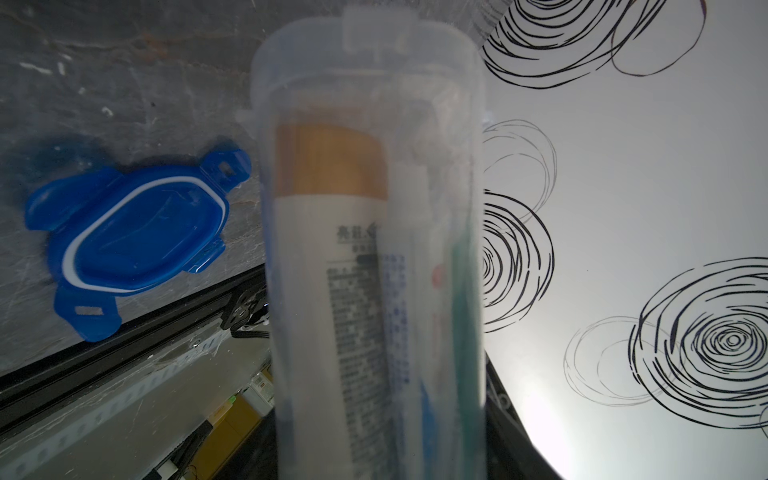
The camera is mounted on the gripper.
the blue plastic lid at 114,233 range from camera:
13.3cm
